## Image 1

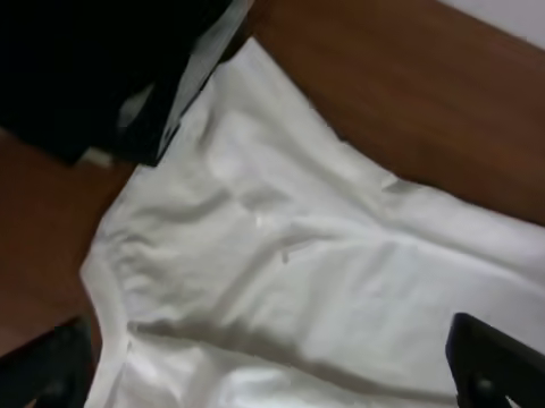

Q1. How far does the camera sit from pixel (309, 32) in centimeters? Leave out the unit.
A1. 33.7

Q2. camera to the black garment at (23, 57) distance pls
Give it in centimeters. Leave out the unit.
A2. 24.6

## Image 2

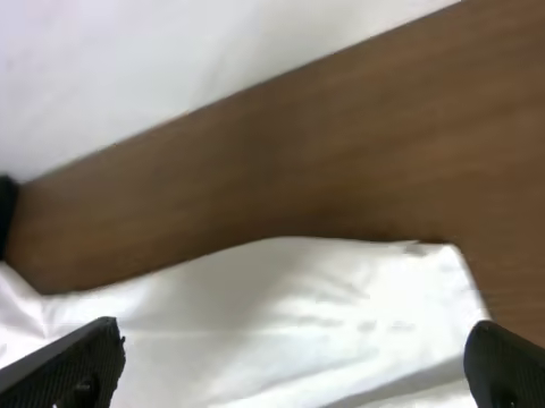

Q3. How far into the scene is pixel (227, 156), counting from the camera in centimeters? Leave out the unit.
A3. 38.3

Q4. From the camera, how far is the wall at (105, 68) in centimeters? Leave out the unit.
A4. 38.0

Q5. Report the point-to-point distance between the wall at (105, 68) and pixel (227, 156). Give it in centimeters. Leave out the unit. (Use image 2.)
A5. 15.2

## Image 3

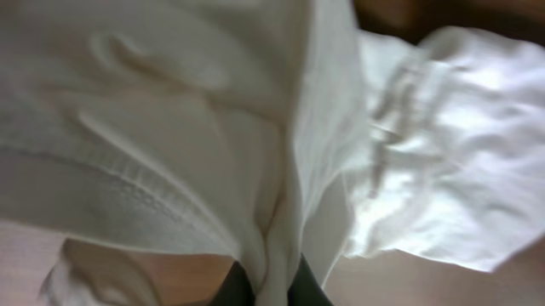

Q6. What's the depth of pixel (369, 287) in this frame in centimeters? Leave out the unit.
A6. 23.6

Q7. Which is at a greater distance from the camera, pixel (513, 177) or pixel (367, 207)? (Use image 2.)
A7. pixel (367, 207)

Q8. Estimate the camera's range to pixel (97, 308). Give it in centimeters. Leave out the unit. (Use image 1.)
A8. 26.6

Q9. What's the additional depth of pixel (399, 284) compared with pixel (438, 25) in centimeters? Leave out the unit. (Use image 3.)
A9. 5.3

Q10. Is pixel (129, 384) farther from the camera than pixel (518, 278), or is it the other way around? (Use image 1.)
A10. pixel (518, 278)

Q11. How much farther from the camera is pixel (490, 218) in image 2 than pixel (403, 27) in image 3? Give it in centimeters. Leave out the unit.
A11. 5.0

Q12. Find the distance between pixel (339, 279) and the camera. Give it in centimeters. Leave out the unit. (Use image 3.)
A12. 23.0

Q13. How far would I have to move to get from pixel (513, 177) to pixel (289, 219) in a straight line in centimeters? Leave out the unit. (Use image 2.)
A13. 17.1

